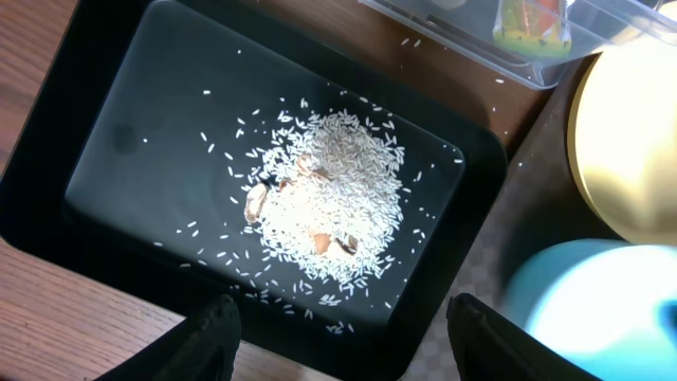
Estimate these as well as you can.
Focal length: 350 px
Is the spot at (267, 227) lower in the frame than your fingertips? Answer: nope
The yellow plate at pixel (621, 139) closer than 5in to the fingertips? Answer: nope
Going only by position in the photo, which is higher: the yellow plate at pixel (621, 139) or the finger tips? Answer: the yellow plate at pixel (621, 139)
